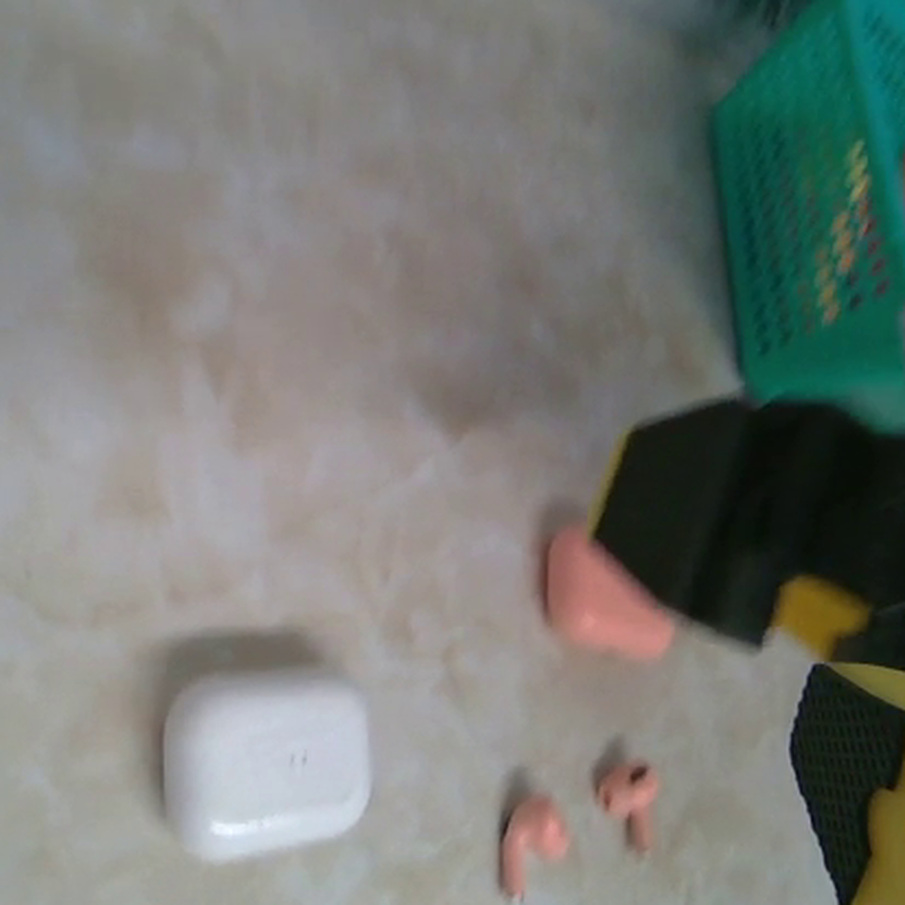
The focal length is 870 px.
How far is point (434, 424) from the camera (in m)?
0.320
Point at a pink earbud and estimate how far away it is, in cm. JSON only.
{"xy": [535, 829], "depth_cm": 27.6}
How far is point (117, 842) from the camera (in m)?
0.214
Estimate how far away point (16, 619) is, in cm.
21.7
